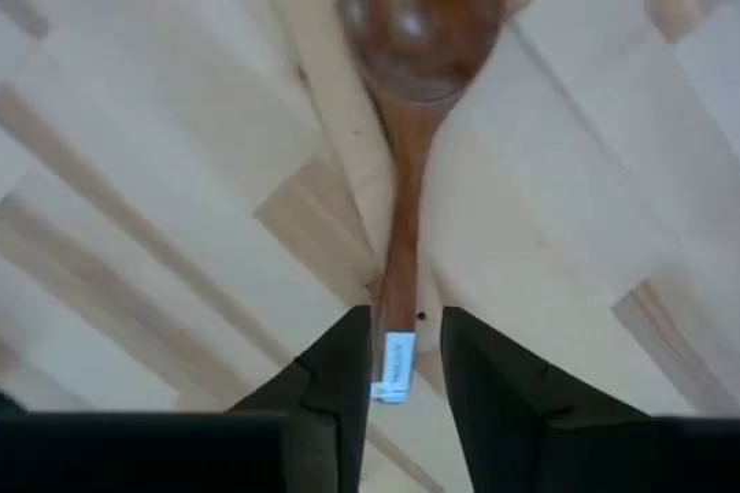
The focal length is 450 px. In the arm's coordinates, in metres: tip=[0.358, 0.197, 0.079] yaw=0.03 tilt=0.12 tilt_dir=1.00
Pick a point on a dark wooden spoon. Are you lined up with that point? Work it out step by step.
Dark wooden spoon: pixel (422, 41)
Spot straight below the gripper: (377, 237)
Offset right in the picture ≈ 0.013 m
Offset up in the picture ≈ 0.077 m
Picture right, in the arm's axes = (cos(yaw), sin(yaw)) = (cos(0.03), sin(0.03)) = (1.000, 0.030)
Picture up, in the arm's axes = (-sin(yaw), cos(yaw)) = (-0.030, 1.000)
Move = offset right × picture right + offset up × picture up = 0.013 × (1.000, 0.030) + 0.077 × (-0.030, 1.000) = (0.011, 0.077) m
Target = tip + move = (0.358, 0.197) + (0.011, 0.077) = (0.369, 0.274) m
Length of the move = √(0.011² + 0.077²) = 0.078 m
Lined up (within 0.02 m)? 0.078 ≥ 0.02, so no
